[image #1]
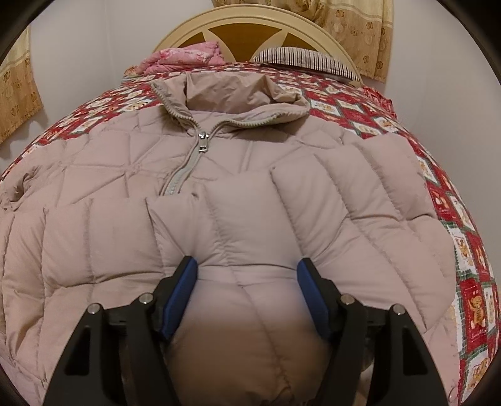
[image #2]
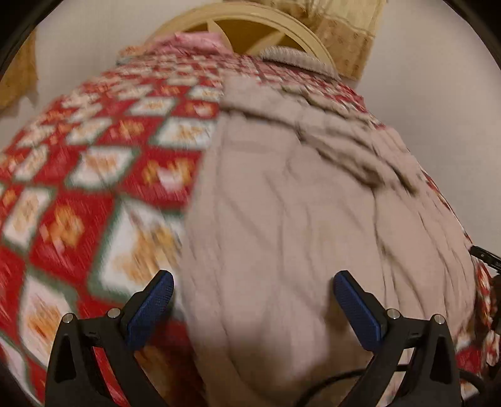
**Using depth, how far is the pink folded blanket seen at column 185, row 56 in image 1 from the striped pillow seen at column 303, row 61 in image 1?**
They're about 0.680 m apart.

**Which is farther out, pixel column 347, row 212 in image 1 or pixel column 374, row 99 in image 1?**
I'd go with pixel column 374, row 99 in image 1.

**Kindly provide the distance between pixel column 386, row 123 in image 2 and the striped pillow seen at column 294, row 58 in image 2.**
1.167 m

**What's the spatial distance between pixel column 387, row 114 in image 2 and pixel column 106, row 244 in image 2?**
It comes to 2.239 m.

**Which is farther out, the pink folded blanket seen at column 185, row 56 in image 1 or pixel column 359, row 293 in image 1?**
It's the pink folded blanket seen at column 185, row 56 in image 1.

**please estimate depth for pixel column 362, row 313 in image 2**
0.071 m.

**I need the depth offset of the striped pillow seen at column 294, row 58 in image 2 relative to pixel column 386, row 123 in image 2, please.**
Around -0.426 m, I think.

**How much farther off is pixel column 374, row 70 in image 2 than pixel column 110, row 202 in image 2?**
Pixel column 374, row 70 in image 2 is farther by 1.041 m.

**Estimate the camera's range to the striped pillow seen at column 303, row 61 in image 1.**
I'd estimate 0.772 m.

